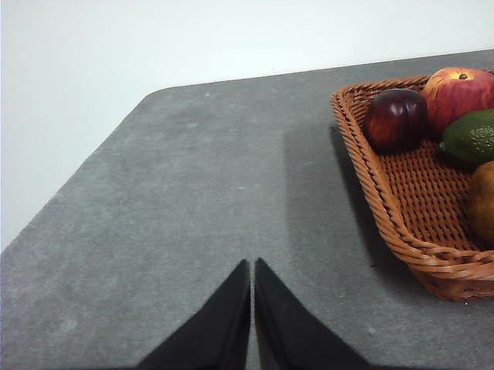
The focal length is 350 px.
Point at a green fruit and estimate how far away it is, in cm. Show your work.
Location: (472, 138)
Endpoints: (466, 114), (466, 165)
Size in the image = 165 - 114 = 51 px
Physical size ~ 4.6 cm
Depth = focal length * physical size / size in the image = 350 * 4.6 / 51 = 31.6 cm
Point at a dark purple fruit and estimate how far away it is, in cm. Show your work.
Location: (395, 117)
Endpoints: (394, 89), (394, 152)
Size in the image = 152 - 89 = 63 px
Physical size ~ 6.4 cm
Depth = focal length * physical size / size in the image = 350 * 6.4 / 63 = 35.6 cm
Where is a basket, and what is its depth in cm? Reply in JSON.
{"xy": [386, 193], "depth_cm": 24.3}
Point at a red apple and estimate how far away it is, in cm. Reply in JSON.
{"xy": [457, 94], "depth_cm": 33.6}
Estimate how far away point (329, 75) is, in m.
0.661
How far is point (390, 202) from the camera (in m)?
0.235
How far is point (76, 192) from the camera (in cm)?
41.6
